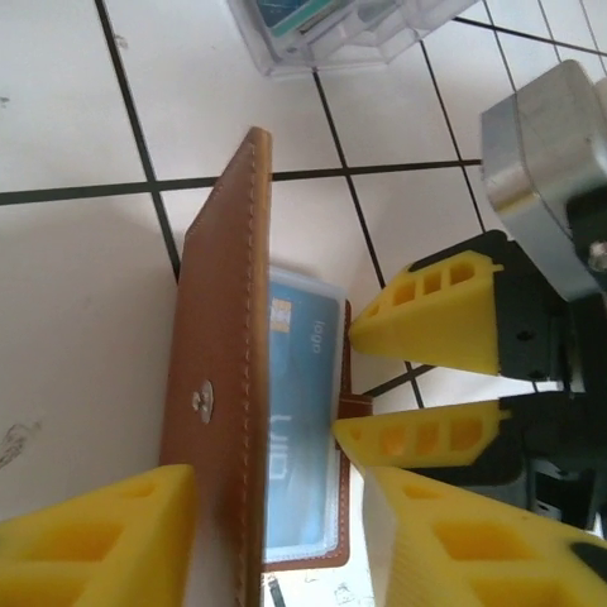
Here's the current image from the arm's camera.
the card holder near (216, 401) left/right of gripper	left
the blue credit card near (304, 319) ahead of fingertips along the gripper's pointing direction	4 in
